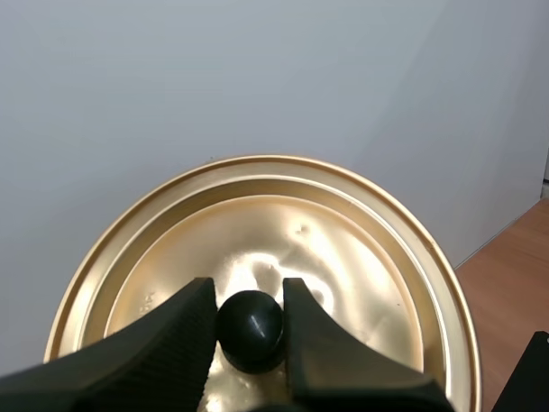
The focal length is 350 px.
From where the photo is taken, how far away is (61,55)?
0.22m

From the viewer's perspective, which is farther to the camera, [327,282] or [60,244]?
[60,244]

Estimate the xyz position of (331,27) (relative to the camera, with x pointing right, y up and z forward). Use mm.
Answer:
(51, 162, 313)

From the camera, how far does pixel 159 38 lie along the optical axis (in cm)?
24.2

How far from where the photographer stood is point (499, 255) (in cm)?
60.2

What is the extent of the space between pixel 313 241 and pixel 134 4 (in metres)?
0.19

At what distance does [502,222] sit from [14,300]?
2.385 ft

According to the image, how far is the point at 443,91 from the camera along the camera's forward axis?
0.42 meters

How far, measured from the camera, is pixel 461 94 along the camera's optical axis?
1.466 feet

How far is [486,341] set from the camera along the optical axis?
49.5cm

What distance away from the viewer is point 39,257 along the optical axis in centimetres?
25.4

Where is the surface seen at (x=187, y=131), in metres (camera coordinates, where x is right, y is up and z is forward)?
(-0.067, 0.058, 0.274)

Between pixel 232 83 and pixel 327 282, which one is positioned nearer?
pixel 327 282

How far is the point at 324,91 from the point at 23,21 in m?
0.23

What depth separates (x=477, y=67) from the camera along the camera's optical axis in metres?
0.45

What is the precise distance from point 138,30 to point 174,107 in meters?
0.06

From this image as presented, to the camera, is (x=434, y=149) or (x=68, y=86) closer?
(x=68, y=86)

